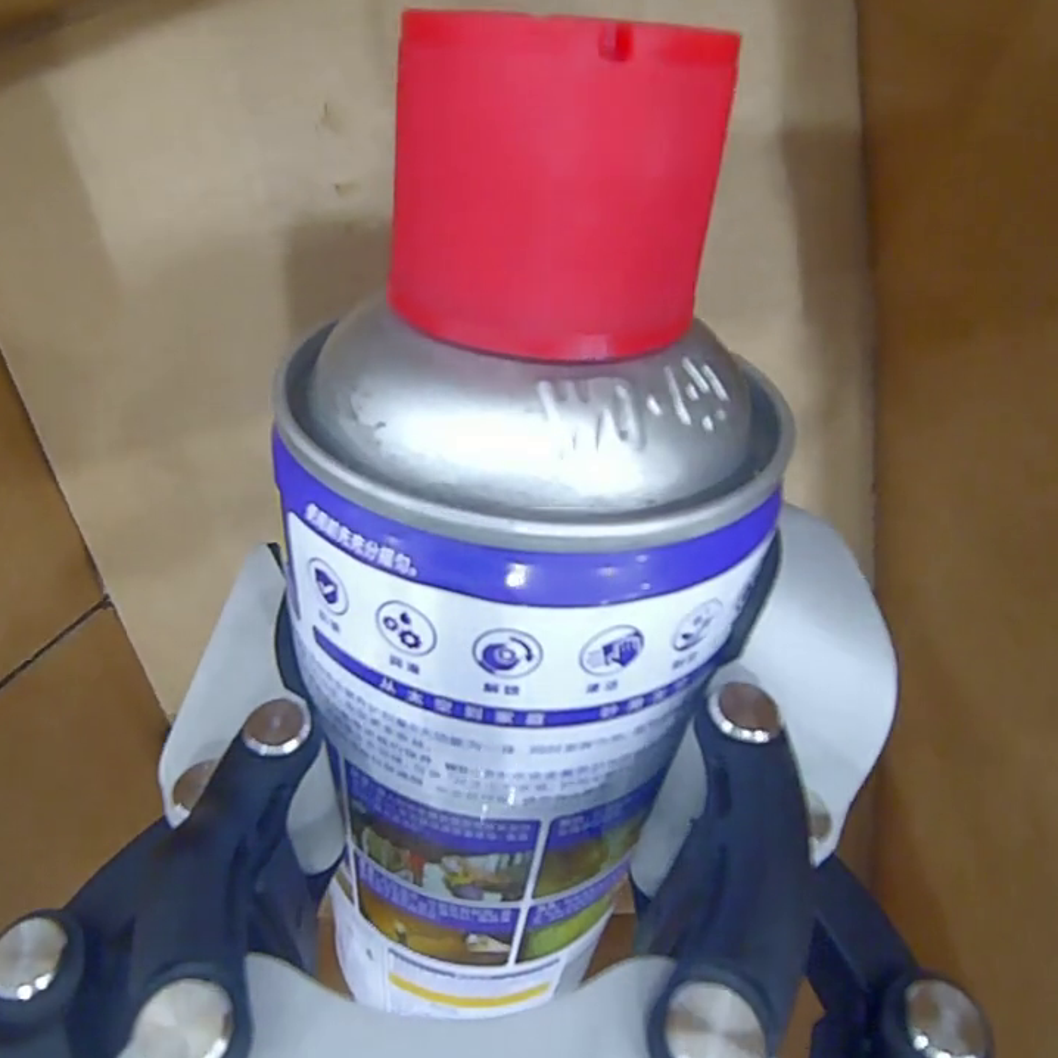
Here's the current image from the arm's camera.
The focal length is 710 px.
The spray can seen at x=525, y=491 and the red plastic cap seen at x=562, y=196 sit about one inch from each other.
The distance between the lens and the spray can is three inches.
